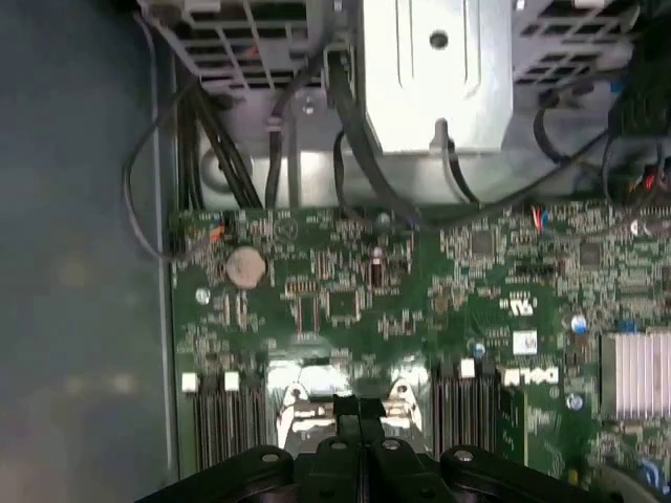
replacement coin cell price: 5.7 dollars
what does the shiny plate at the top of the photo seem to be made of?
it looks like it's made of bare metal.
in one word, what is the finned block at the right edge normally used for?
cooling
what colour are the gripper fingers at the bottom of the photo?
black
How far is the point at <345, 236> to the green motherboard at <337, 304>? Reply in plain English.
That's roughly 36 millimeters.
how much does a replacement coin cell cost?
5.7 dollars
